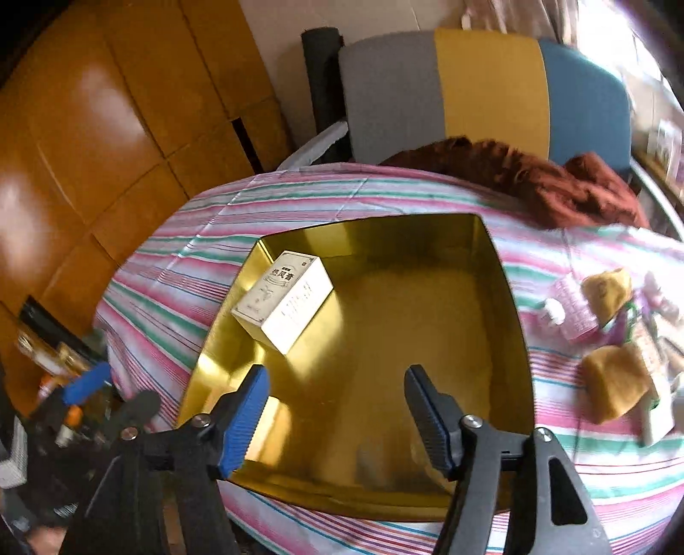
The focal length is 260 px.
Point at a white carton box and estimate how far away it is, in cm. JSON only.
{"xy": [284, 299], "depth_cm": 24.4}
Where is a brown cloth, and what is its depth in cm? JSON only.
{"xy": [535, 179], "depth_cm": 26.6}
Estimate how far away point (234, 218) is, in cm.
51.1
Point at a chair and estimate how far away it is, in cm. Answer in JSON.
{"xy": [449, 90], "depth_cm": 59.9}
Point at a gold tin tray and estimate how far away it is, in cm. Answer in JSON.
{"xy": [427, 313], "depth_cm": 25.0}
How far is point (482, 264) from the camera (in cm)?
24.7
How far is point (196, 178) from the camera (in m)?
0.863
